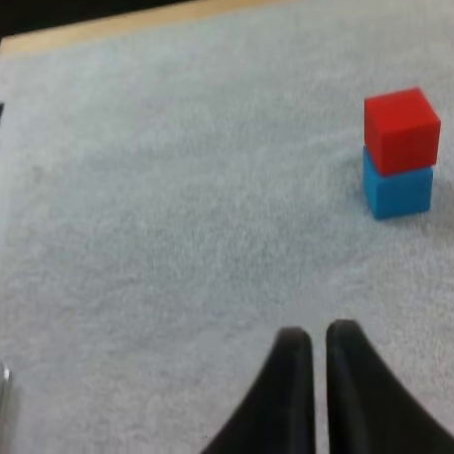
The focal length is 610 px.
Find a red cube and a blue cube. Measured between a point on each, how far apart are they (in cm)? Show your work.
Red cube: pixel (403, 124), depth: about 37.2 cm
Blue cube: pixel (400, 194), depth: about 39.9 cm
Difference in the image plane: about 4.1 cm
Depth difference = 39.9 - 37.2 = 2.7 cm
Straight-line distance = sqrt(difference in the image plane^2 + depth difference^2) = sqrt(4.1^2 + 2.7^2) = 4.9 cm
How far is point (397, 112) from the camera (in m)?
0.38
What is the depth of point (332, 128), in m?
0.49
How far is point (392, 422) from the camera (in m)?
0.07
